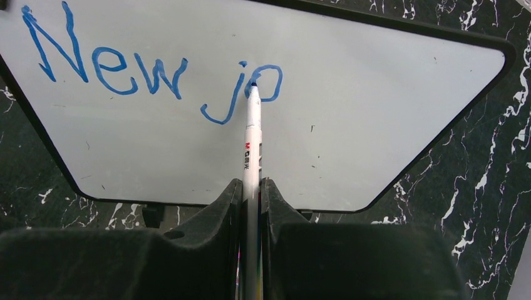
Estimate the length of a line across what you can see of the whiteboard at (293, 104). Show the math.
Actual size ≈ 28.9 cm
Edge pixels: (19, 92), (460, 112)
Size in the image = √((460 − 19)² + (112 − 92)²) = 441 px
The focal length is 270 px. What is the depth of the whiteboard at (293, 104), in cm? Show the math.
Distance from the camera = focal length × actual size / size in the image = 270 × 28.9 / 441 = 17.7 cm
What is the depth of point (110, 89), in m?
0.16
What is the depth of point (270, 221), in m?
0.09
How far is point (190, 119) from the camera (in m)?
0.18
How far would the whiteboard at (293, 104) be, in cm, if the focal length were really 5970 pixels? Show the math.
Distance from the camera = focal length × actual size / size in the image = 5970 × 28.9 / 441 = 391.2 cm
